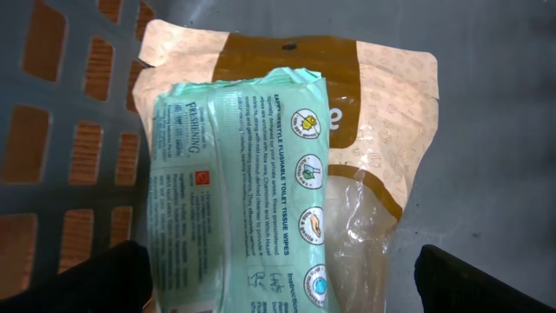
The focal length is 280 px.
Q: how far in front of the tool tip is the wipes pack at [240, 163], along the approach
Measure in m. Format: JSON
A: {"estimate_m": 0.02}
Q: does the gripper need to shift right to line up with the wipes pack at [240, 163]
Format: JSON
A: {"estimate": false}
